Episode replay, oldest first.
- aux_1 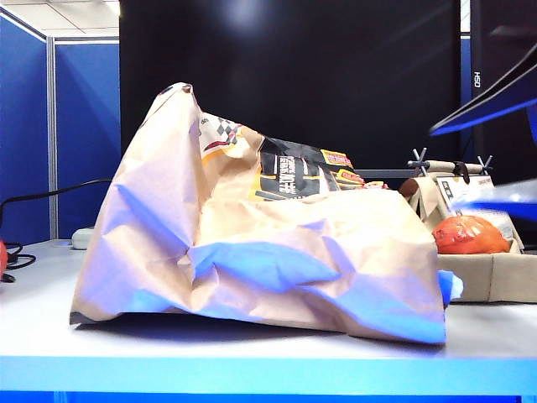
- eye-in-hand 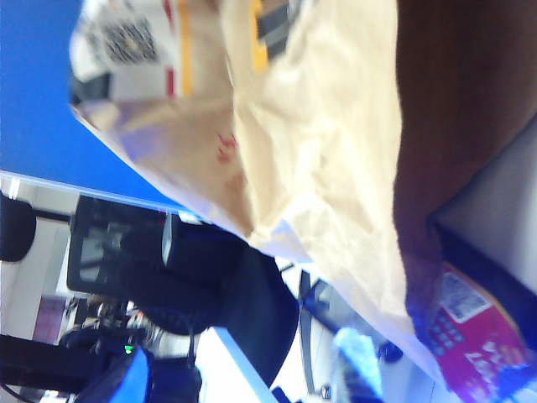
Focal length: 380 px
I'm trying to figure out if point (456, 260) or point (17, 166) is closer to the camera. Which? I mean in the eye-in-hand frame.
point (456, 260)

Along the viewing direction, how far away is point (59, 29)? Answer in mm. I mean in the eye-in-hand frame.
622 mm

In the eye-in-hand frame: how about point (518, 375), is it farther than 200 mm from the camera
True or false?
false

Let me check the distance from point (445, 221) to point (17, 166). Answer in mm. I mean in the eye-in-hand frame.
641 mm

